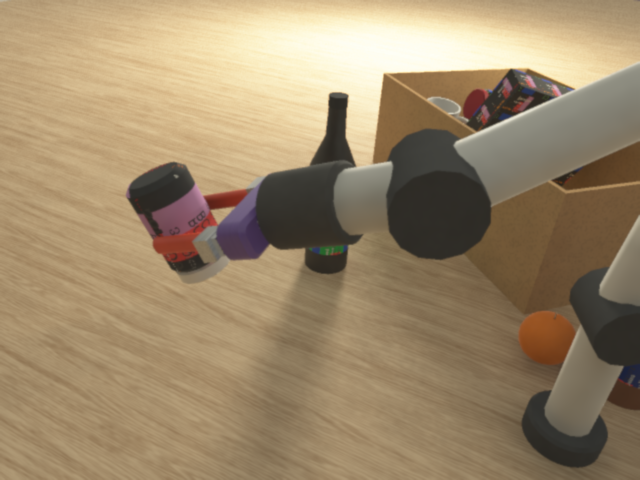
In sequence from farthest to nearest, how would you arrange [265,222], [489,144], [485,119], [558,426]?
1. [485,119]
2. [558,426]
3. [265,222]
4. [489,144]

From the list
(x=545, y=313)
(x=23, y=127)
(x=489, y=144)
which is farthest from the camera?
(x=23, y=127)

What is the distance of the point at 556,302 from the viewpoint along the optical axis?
86.5 cm

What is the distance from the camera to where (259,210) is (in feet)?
1.434

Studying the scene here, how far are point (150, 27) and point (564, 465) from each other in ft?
8.077

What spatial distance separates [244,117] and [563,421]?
1.190 m

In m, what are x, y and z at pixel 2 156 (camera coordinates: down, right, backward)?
(-0.193, -0.734, -1.226)

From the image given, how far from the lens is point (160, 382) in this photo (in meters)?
0.692

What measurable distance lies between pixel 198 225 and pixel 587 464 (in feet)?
1.707

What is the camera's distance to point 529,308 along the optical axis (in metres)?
0.849

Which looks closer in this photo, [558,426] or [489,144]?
[489,144]

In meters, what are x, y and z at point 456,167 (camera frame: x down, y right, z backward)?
(-0.047, 0.089, -0.347)

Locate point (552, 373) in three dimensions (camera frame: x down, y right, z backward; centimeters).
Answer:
(18.8, 32.8, -74.7)

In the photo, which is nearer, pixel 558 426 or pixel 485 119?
pixel 558 426

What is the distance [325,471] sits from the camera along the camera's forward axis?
598mm

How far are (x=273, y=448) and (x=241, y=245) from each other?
30.2 cm

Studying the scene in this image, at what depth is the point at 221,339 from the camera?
76.5 centimetres

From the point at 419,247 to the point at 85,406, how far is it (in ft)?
1.631

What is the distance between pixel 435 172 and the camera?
34.2 cm

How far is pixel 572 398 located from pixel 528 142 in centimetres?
36.1

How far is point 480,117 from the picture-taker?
103.5 centimetres

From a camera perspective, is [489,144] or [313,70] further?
[313,70]

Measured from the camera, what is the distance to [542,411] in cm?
64.4
